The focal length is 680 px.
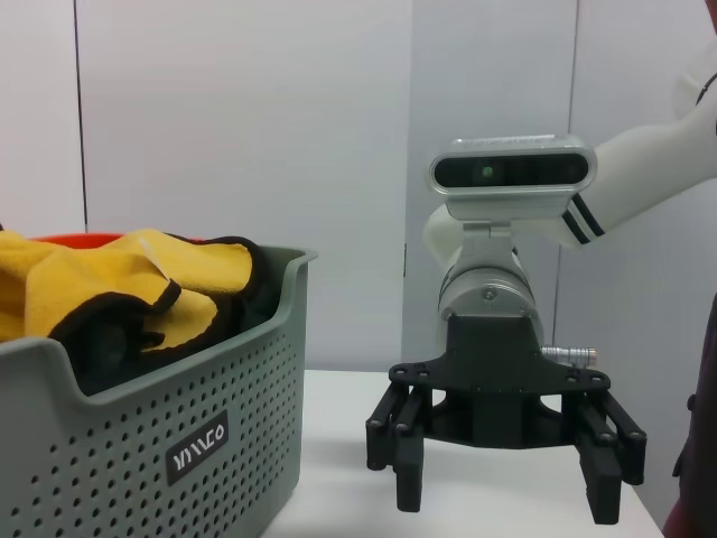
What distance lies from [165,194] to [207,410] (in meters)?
0.515

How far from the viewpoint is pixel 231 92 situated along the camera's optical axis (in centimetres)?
84.2

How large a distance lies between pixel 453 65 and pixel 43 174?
624 mm

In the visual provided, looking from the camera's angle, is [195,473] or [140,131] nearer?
[195,473]

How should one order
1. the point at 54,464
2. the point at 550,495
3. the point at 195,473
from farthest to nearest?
the point at 550,495
the point at 195,473
the point at 54,464

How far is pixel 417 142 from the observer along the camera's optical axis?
110.5 cm

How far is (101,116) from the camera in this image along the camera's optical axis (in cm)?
85.2

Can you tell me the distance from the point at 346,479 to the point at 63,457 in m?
0.343

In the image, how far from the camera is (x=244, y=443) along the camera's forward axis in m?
0.467

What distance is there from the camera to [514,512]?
1.852ft

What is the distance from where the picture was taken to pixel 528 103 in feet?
3.577

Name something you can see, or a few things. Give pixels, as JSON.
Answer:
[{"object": "yellow cloth", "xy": [124, 276]}]

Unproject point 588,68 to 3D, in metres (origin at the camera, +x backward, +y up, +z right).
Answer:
(-1.077, 0.318, 0.371)

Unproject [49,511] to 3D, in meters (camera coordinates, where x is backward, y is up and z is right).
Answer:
(-0.312, -0.109, -0.136)

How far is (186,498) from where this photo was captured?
404mm

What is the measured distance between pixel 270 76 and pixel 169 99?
0.128m

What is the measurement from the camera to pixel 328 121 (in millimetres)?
845

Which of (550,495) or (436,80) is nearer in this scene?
(550,495)
